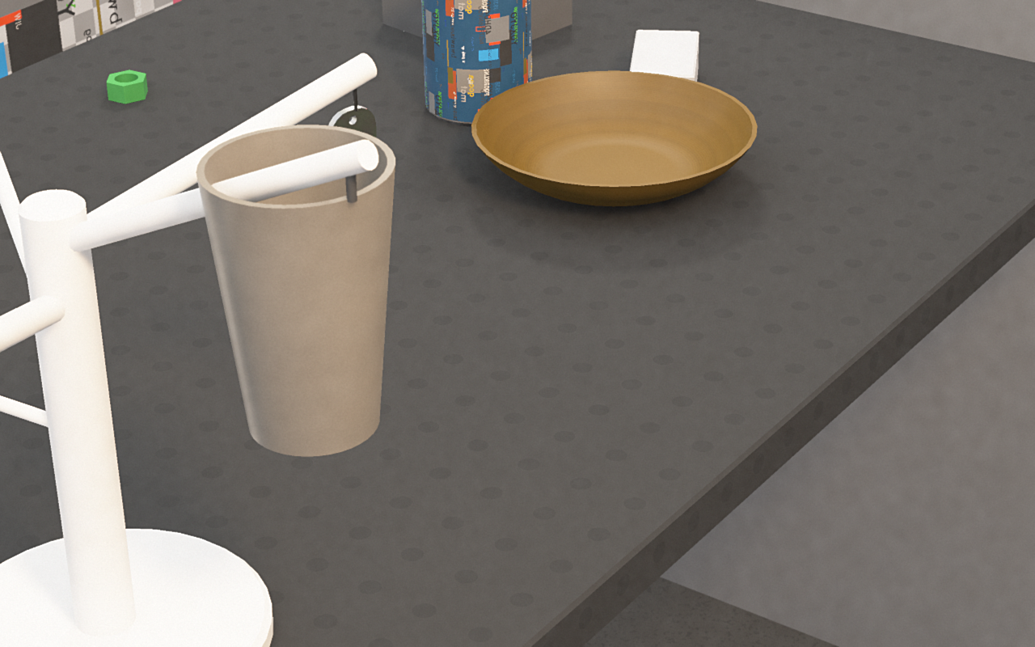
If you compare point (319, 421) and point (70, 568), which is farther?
point (70, 568)

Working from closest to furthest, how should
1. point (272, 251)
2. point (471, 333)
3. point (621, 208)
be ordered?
point (272, 251), point (471, 333), point (621, 208)

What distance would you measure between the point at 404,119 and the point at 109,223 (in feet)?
2.138

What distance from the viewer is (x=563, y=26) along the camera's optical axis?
1643mm

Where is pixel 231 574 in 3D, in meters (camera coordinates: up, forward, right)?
(-0.116, 1.007, -0.132)

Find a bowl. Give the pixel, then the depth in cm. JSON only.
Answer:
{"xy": [614, 136], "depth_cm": 145.5}

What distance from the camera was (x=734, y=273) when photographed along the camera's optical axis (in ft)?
4.235

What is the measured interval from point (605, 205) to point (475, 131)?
104 mm

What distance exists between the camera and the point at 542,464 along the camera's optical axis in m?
1.111

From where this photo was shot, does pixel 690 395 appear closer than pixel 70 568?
No

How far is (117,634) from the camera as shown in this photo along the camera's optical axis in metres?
0.969

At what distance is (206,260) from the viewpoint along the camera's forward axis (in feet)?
4.320

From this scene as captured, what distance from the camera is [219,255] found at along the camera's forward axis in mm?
814

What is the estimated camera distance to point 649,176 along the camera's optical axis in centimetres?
140.1

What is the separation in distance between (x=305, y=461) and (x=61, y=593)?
0.165m

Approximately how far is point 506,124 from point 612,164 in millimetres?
76

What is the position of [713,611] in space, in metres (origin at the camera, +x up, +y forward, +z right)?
(-0.296, 2.246, 0.202)

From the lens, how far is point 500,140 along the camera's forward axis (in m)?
1.417
